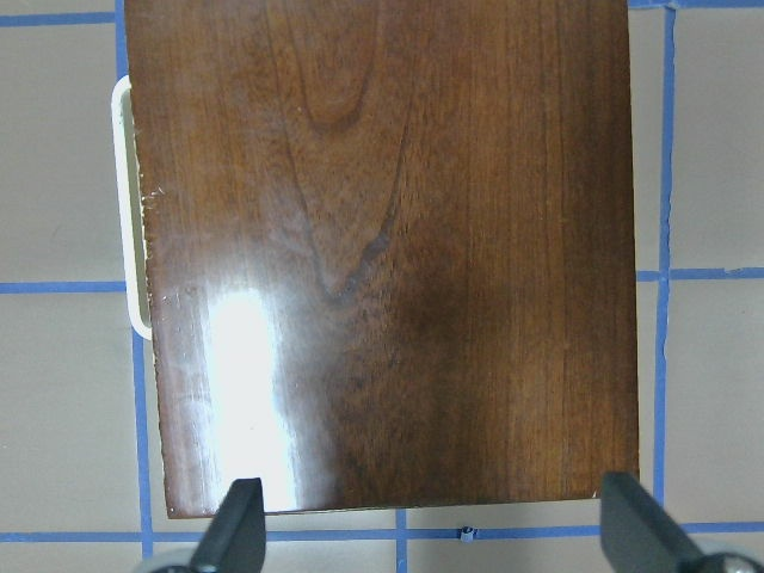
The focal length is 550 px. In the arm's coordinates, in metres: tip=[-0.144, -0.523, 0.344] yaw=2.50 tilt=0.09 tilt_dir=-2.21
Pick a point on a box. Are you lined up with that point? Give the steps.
Box: pixel (467, 534)
Spot straight below the gripper: (410, 388)
Offset right in the image ≈ 0.057 m
Offset up in the image ≈ -0.183 m
Image right, in the arm's axes = (cos(yaw), sin(yaw)) = (cos(2.50), sin(2.50)) = (-0.801, 0.598)
Image up, in the arm's axes = (-sin(yaw), cos(yaw)) = (-0.598, -0.801)
Move = offset right × image right + offset up × image up = 0.057 × (-0.801, 0.598) + (-0.183) × (-0.598, -0.801) = (0.064, 0.181) m
New position = tip + move = (-0.144, -0.523) + (0.064, 0.181) = (-0.080, -0.342) m
Length of the move = √(0.064² + 0.181²) = 0.192 m
Lined up (within 0.02 m)? 0.192 ≥ 0.02, so no
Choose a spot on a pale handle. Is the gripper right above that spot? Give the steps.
Pale handle: pixel (125, 202)
Spot straight below the gripper: (410, 388)
Offset right in the image ≈ -0.190 m
Offset up in the image ≈ 0.115 m
Image right, in the arm's axes = (cos(yaw), sin(yaw)) = (cos(2.50), sin(2.50)) = (-0.801, 0.598)
Image up, in the arm's axes = (-sin(yaw), cos(yaw)) = (-0.598, -0.801)
Move = offset right × image right + offset up × image up = -0.190 × (-0.801, 0.598) + 0.115 × (-0.598, -0.801) = (0.083, -0.206) m
New position = tip + move = (-0.144, -0.523) + (0.083, -0.206) = (-0.061, -0.729) m
Length of the move = √(0.083² + (-0.206)²) = 0.222 m
Lined up (within 0.02 m)? 0.222 ≥ 0.02, so no
